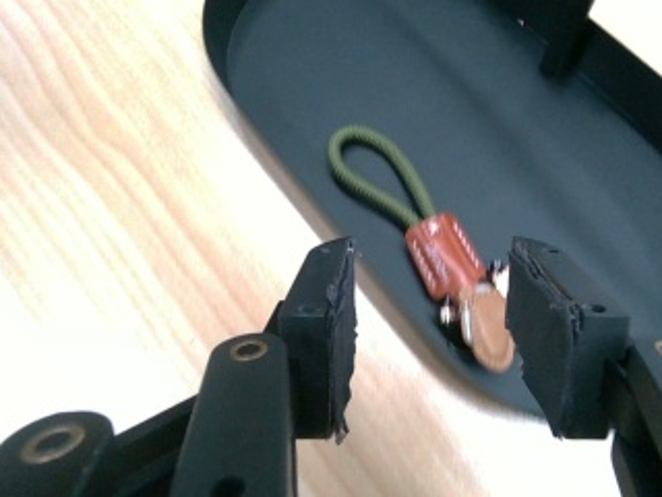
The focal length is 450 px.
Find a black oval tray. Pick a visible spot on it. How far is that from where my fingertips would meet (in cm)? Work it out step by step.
Where the fingertips would meet: at (429, 282), depth ≈ 11.2 cm
Black oval tray: at (574, 160), depth ≈ 21.6 cm
Forward = object depth - fingertip depth = 21.6 - 11.2 = 10.4 cm
Right of the fingertips ≈ 7.8 cm
Down from the fingertips ≈ -5.1 cm
Total distance = √(forward² + right² + down²) = √(10.4² + 7.8² + (-5.1)²) = 14.0 cm
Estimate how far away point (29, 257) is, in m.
0.21
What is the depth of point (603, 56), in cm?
21.1
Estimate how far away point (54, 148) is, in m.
0.23
